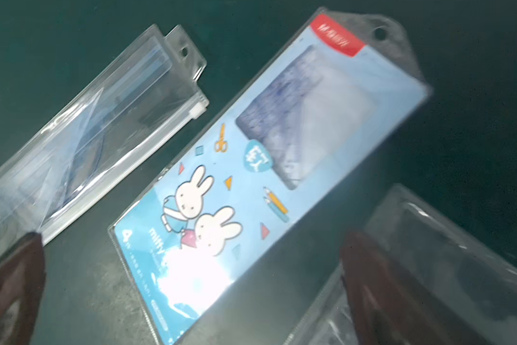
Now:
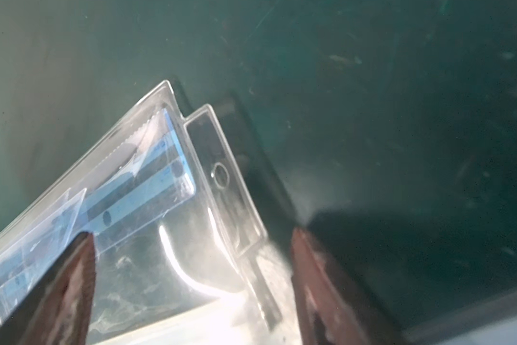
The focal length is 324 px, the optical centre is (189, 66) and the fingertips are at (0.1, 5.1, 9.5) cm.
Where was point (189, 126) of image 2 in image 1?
[167, 38]
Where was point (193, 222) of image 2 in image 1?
[172, 78]
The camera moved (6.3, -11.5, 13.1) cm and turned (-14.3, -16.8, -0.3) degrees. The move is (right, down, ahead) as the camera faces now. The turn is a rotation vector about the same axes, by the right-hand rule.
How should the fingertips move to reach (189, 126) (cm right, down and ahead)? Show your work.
Match in image 1: (167, 38)
Lens distortion: small
Corrected for the turn = (167, 38) rotated by (14.3, 16.8, 0.3) degrees = (266, -49)
Parallax in y = -49 − 126 = -175 px
Pixels from centre = -49 − 66 = -115 px
Depth = (focal length × move down − pixels from centre × move ahead) ÷ parallax = (324 × (-11.5) − (-115) × 13.1) ÷ (-175) = (-3726 − (-1506.5)) ÷ (-175) = -2219.5 ÷ (-175) = 12.7 cm
Right of the camera ≈ 0.0 cm
Down from the camera ≈ 2.2 cm
From the fingertips = (right, down, depth) − fingertips = (0.0, 2.2, 12.7) − (0.1, 5.1, 9.5) = (-0.1, -2.9, 3.2) cm
Between the fingers? no
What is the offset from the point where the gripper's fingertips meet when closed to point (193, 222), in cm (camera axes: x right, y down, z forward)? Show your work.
Match in image 1: (172, 78)
Lens distortion: small
Corrected for the turn = (172, 78) rotated by (14.3, 16.8, 0.3) degrees = (270, -5)
Parallax in y = -5 − 222 = -227 px
Pixels from centre = -5 − 66 = -71 px
Depth = (focal length × move down − pixels from centre × move ahead) ÷ parallax = (324 × (-11.5) − (-71) × 13.1) ÷ (-227) = (-3726 − (-930.1)) ÷ (-227) = -2795.9 ÷ (-227) = 12.3 cm
Right of the camera ≈ 0.1 cm
Down from the camera ≈ 5.5 cm
From the fingertips = (right, down, depth) − fingertips = (0.1, 5.5, 12.3) − (0.1, 5.1, 9.5) = (0.0, 0.4, 2.8) cm
Between the fingers? no
